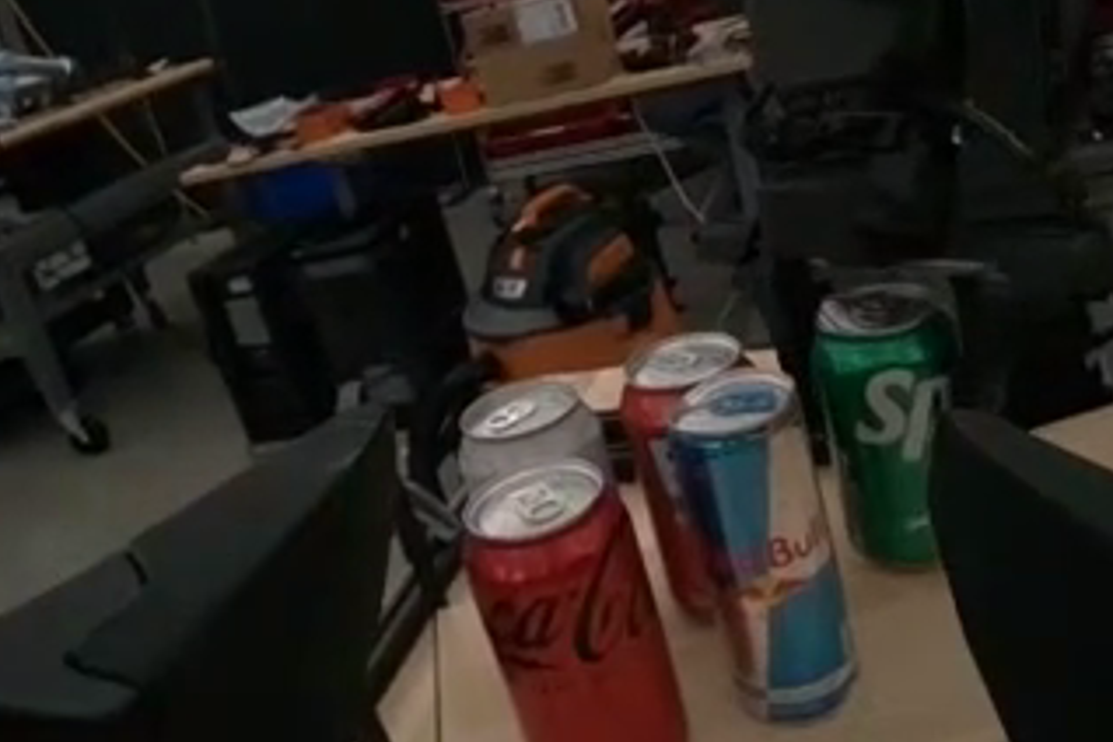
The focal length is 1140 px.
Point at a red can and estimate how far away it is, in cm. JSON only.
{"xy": [551, 554], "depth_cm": 40.2}
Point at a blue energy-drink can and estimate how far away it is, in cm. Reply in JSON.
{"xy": [740, 421], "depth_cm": 42.2}
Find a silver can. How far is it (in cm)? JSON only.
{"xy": [530, 428], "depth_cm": 48.4}
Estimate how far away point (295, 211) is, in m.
3.34
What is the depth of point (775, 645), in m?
0.44
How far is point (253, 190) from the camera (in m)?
3.36
